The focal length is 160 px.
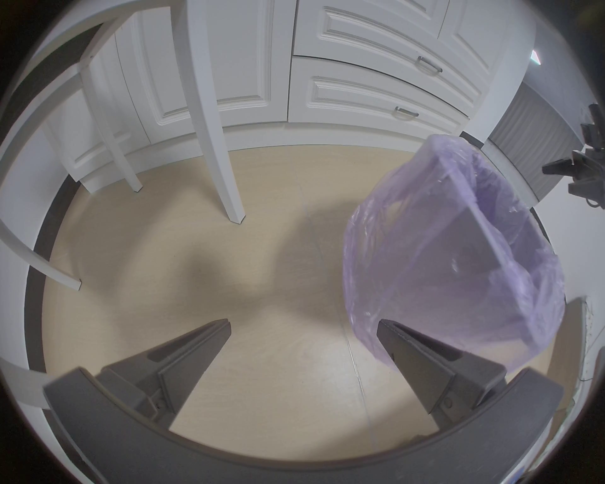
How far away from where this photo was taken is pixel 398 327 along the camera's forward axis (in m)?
0.08

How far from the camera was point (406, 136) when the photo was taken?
50.3cm

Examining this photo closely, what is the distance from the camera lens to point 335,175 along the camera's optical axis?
0.43 meters

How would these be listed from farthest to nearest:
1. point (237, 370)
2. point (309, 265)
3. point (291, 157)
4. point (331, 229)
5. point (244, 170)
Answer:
point (291, 157), point (244, 170), point (331, 229), point (309, 265), point (237, 370)

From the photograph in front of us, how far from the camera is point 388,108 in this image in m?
0.39

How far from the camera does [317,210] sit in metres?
0.36

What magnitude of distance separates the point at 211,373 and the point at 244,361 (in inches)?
2.37

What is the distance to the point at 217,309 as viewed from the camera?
0.801ft

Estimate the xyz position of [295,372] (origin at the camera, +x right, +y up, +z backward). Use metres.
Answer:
(-0.011, -0.202, -0.210)

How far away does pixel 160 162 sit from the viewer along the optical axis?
382 millimetres

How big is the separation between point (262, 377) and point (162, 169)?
61.2 cm

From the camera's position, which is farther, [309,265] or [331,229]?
[331,229]

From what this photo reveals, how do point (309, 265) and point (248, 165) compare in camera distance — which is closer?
point (309, 265)

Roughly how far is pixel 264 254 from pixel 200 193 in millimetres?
237

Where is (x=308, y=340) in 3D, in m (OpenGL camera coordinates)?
(0.009, -0.157, -0.237)

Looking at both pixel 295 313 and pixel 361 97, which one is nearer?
pixel 295 313

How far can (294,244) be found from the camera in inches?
12.45

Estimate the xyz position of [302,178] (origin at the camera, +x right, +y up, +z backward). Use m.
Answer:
(-0.001, 0.165, -0.408)

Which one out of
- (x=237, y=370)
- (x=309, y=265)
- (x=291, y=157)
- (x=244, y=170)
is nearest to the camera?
(x=237, y=370)

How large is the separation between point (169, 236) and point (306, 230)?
0.986 ft

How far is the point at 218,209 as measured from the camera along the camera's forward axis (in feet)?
1.11

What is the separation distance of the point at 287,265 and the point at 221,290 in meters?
0.12

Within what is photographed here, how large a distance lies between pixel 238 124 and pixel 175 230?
1.052ft
